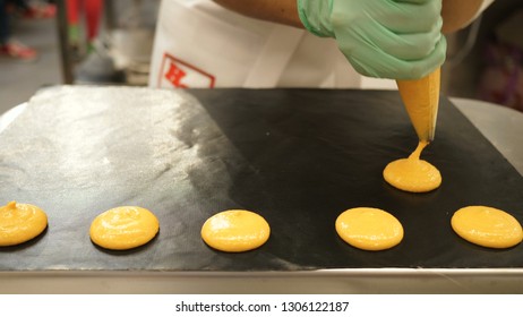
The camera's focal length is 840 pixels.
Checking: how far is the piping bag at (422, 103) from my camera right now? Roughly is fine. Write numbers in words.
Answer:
Sixty-nine centimetres.
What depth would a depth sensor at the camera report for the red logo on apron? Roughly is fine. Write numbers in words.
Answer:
Ninety centimetres.
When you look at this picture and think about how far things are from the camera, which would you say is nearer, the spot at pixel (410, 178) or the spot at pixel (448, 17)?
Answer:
The spot at pixel (410, 178).
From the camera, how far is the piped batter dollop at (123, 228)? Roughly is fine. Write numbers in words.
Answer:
Sixty-three centimetres.
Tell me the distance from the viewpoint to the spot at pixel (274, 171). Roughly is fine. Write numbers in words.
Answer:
Seventy-two centimetres.
